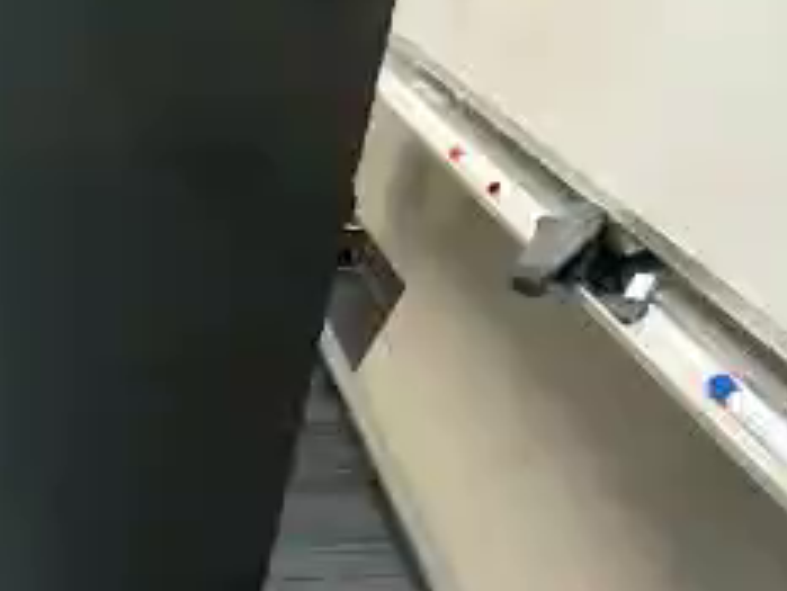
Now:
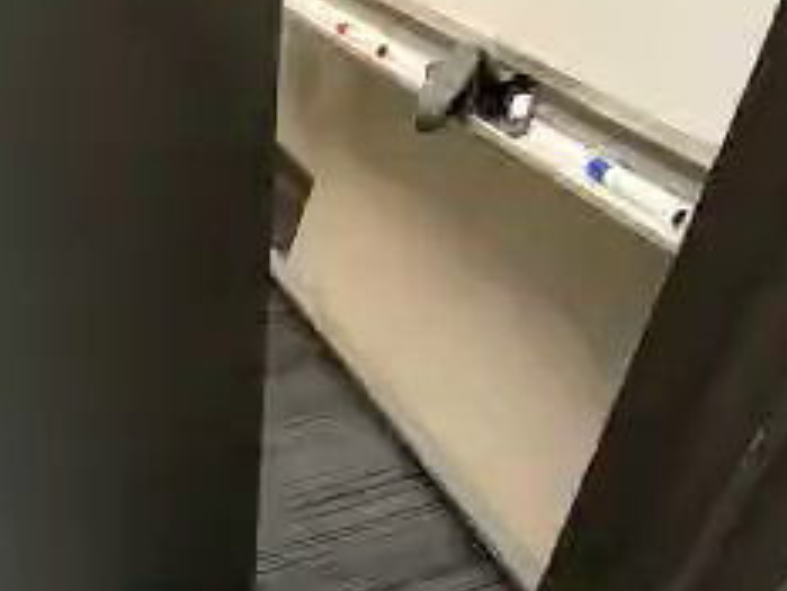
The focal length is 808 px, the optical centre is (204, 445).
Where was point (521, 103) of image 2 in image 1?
[642, 283]
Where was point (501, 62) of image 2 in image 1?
[629, 232]
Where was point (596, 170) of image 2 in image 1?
[719, 389]
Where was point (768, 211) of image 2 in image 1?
out of view
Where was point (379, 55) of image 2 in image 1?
[489, 193]
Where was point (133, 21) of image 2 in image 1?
[160, 135]
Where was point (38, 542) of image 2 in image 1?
out of view
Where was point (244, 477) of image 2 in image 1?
out of view
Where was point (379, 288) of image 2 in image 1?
[445, 428]
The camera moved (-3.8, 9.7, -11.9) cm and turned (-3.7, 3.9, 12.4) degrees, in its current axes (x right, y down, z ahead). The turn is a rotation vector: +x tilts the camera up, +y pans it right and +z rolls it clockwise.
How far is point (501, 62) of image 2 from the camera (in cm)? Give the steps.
Match in image 1: (629, 232)
Lens distortion: small
Without the rotation = (629, 232) rotated by (3.7, -3.9, -12.4) degrees = (510, 103)
Disparity in y = 103 - 62 = 41 px
Pixels from centre = 103 - 445 = -342 px
Depth = (focal length · move down - pixels from centre · move ahead) / disparity = (808 · 9.7 - (-342) · (-11.9)) / 41 = (7837.6 - 4069.8) / 41 = 3767.8 / 41 = 91.9 cm
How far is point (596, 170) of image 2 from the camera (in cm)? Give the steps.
Match in image 1: (719, 389)
Lens distortion: small
Without the rotation = (719, 389) rotated by (3.7, -3.9, -12.4) degrees = (622, 239)
Disparity in y = 239 - 170 = 69 px
Pixels from centre = 239 - 445 = -206 px
Depth = (focal length · move down - pixels from centre · move ahead) / disparity = (808 · 9.7 - (-206) · (-11.9)) / 69 = (7837.6 - 2451.4) / 69 = 5386.2 / 69 = 78.1 cm
